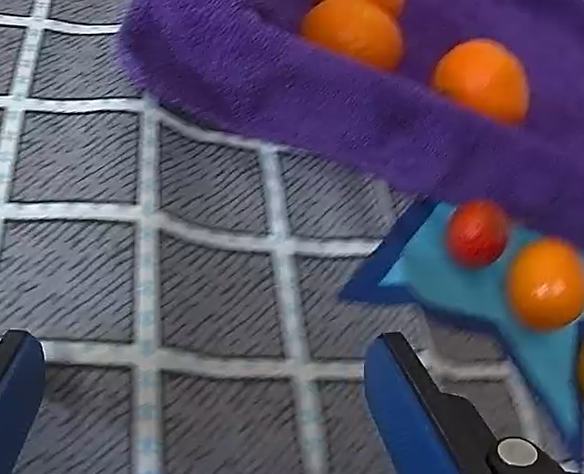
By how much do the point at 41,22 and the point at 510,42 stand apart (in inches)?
10.54

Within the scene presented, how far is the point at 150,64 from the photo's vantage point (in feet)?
0.53

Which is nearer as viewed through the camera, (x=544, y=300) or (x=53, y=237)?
(x=53, y=237)

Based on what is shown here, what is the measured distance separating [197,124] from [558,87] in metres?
0.24

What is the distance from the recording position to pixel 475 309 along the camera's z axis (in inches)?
7.33

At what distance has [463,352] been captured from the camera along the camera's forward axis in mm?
174

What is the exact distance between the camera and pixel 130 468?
4.49 inches

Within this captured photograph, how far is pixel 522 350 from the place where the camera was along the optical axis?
186 mm

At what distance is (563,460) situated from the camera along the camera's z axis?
16.6cm

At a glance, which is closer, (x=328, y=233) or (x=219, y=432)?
(x=219, y=432)

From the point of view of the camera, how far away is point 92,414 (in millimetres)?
117

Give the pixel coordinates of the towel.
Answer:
(397, 74)

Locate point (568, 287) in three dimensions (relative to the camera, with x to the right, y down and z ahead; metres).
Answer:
(0.097, 0.019, 0.179)

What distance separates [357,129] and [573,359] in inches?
4.81

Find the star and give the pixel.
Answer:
(468, 295)

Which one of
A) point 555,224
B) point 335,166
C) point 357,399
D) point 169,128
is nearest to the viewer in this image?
point 357,399

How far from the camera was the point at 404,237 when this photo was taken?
18.8cm

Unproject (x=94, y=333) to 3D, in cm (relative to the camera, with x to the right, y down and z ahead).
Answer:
(-4.7, 2.4, 12.7)

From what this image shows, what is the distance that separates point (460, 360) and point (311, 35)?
125 millimetres
